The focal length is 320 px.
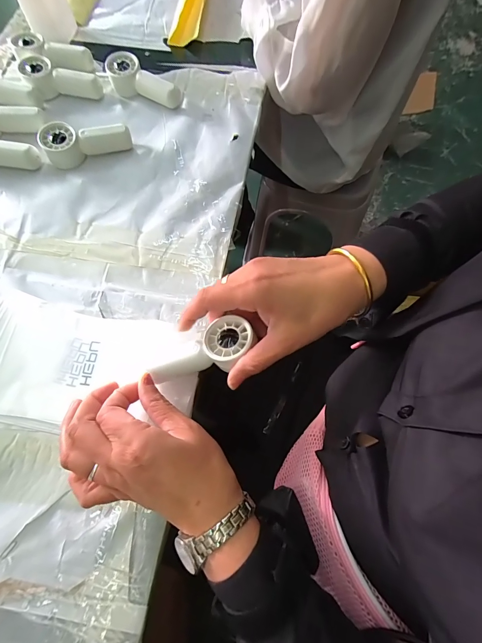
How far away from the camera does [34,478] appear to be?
0.303 m

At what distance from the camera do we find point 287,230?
4.197 ft

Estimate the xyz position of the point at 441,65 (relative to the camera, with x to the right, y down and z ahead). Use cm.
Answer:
(101.1, -129.2, 162.1)

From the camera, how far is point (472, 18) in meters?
1.630

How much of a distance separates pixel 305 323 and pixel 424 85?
141.2cm

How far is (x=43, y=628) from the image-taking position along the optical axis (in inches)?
10.38

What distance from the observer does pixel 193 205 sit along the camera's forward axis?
0.411 m

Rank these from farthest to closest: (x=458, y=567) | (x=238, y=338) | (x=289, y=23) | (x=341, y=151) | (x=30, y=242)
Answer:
(x=341, y=151), (x=289, y=23), (x=30, y=242), (x=238, y=338), (x=458, y=567)

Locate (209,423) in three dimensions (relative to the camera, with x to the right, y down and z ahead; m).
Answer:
(-0.054, 0.176, 0.556)

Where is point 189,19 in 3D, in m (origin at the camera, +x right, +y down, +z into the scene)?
(-0.094, -0.547, 0.583)

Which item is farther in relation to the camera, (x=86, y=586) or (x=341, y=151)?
(x=341, y=151)

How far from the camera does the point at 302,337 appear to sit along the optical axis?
26.1 centimetres

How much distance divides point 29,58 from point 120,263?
362 millimetres

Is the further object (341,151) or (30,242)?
(341,151)

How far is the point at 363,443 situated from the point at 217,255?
0.256 meters

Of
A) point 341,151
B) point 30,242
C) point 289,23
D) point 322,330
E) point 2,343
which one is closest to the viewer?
point 322,330

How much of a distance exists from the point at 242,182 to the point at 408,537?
404 mm

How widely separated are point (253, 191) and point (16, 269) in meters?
0.965

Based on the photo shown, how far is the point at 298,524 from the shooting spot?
0.283m

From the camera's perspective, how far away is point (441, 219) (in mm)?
288

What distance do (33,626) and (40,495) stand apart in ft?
0.316

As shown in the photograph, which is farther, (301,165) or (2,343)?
(301,165)

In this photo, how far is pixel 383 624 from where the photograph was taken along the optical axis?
26.3 centimetres
